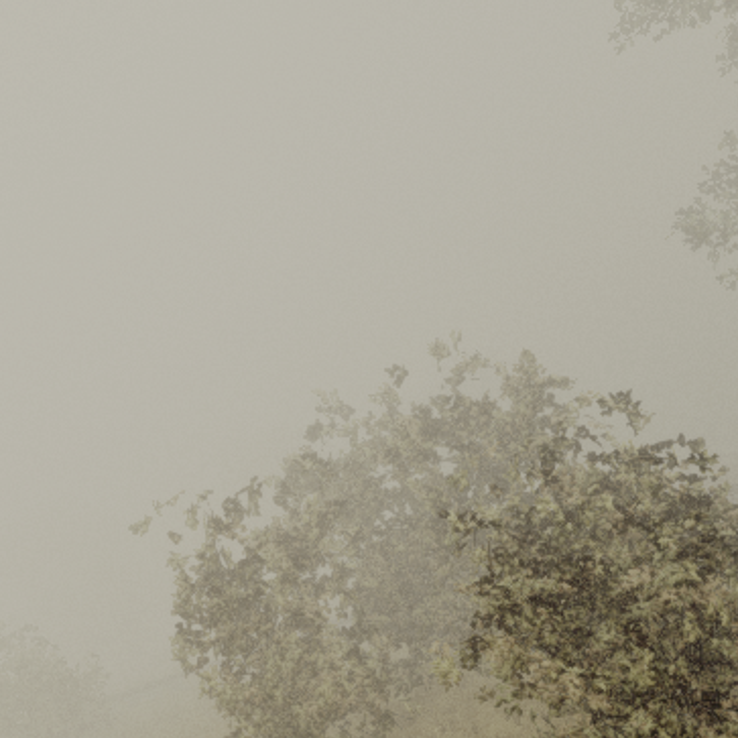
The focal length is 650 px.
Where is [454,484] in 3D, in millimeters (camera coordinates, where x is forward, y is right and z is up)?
(8215, 1017, -1513)

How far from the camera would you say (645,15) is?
17.0 metres

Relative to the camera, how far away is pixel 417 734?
12619mm

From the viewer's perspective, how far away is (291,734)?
10.6 m

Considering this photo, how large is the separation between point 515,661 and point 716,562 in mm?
2690

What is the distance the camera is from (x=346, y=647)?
1240 cm

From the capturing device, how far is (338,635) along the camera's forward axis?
40.3ft

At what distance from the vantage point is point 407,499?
15667 millimetres

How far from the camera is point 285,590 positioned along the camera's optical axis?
10.9 metres

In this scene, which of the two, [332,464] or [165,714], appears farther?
[165,714]

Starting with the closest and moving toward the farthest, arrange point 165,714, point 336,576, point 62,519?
point 336,576 < point 165,714 < point 62,519

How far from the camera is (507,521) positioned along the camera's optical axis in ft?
29.7

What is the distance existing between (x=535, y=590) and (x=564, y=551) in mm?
2111

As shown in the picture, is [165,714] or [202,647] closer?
[202,647]

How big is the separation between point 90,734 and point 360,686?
66.2 feet

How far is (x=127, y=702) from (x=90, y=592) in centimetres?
3222

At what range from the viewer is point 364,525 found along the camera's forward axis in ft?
50.8

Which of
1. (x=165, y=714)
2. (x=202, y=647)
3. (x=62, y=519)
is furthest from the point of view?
(x=62, y=519)

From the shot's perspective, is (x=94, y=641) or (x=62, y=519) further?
(x=62, y=519)
